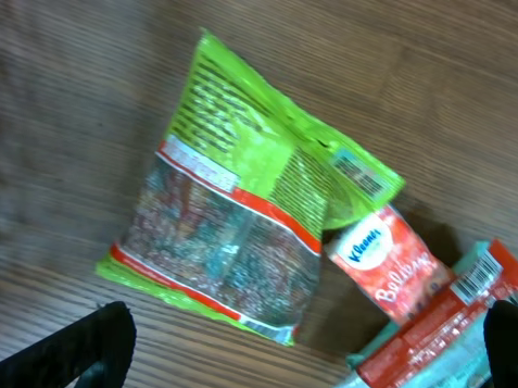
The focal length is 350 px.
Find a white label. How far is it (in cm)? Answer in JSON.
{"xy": [367, 240], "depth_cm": 22.2}
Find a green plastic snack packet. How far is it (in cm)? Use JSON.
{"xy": [261, 178], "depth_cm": 19.8}
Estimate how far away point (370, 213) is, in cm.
22.3
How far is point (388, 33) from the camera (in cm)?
23.2
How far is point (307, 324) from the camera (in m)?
0.258
